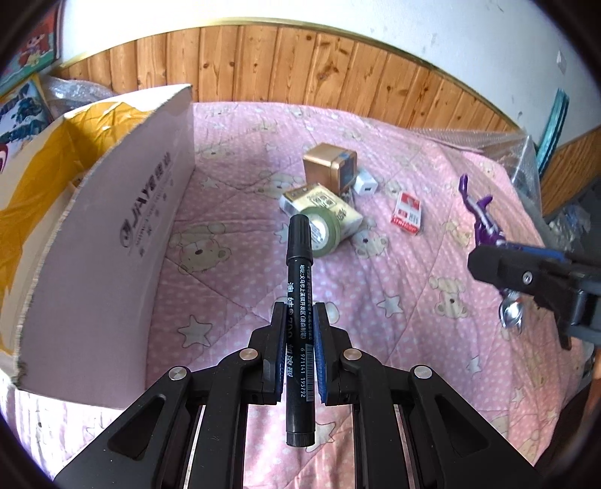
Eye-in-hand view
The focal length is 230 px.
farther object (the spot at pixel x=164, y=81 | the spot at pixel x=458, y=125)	The spot at pixel x=458, y=125.
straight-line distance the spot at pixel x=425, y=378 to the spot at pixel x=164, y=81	69.2 centimetres.
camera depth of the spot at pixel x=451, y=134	55.3 centimetres.
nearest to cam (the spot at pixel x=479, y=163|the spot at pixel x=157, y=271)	The spot at pixel x=157, y=271.
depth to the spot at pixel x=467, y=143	55.6 centimetres.
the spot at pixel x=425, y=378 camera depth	6.1 centimetres.
